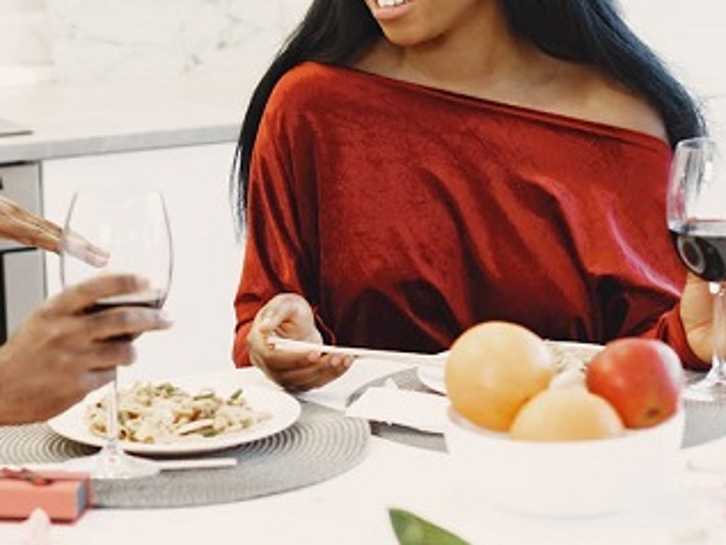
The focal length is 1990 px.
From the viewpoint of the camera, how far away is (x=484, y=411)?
168cm

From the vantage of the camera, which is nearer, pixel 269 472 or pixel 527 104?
pixel 269 472

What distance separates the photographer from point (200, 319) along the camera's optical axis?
3.41 meters

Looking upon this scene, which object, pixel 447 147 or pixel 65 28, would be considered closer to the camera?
pixel 447 147

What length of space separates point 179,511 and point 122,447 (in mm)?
142

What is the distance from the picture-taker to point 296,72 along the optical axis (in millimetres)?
2633

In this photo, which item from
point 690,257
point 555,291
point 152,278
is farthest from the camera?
point 555,291

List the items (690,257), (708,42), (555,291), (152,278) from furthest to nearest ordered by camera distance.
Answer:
(708,42), (555,291), (690,257), (152,278)

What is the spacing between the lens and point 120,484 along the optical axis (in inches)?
70.0

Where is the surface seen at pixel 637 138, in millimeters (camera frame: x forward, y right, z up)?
(2562, 348, 171)

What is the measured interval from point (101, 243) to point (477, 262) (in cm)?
100

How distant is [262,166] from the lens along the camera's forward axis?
2.61 meters

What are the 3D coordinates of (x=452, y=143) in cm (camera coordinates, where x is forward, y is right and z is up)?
(259, 11, 17)

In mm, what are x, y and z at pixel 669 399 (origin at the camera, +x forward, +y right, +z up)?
(1670, 251, -104)

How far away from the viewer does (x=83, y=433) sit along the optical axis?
1882 mm

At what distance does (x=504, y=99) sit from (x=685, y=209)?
68 cm

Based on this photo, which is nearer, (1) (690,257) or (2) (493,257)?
(1) (690,257)

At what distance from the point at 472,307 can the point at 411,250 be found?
4.3 inches

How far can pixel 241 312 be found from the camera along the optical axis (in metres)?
2.49

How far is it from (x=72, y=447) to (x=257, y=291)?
643 mm

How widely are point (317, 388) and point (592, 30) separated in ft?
2.39

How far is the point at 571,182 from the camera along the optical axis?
257 centimetres

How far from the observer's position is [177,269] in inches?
131
